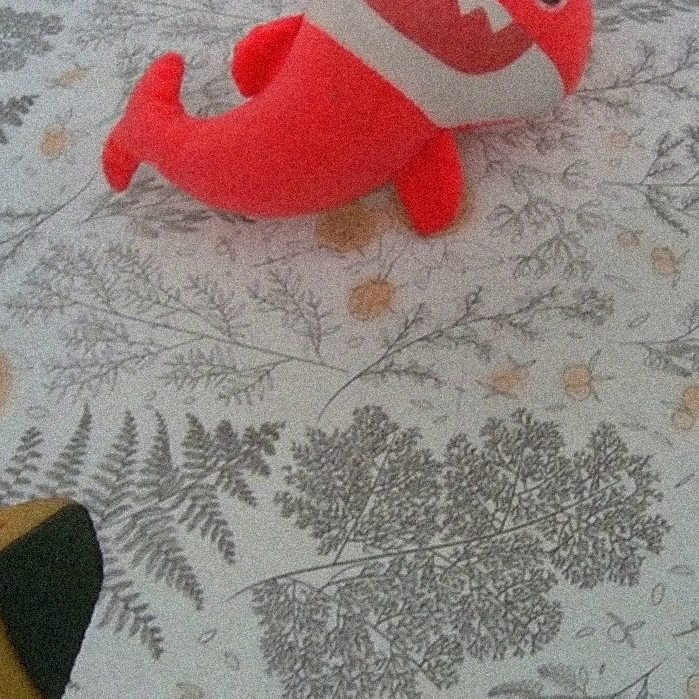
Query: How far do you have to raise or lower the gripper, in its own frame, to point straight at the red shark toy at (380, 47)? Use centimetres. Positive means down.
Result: -3.9
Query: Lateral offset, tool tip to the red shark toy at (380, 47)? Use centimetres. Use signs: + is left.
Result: 2.0
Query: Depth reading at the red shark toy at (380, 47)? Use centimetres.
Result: 26.1
